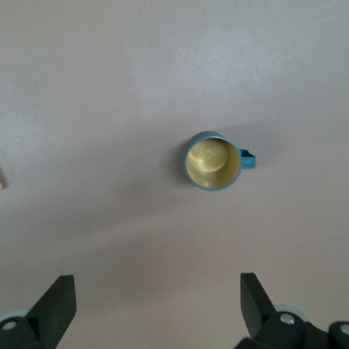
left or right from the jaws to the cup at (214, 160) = Right.
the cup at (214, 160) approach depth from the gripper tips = 33.6 centimetres.
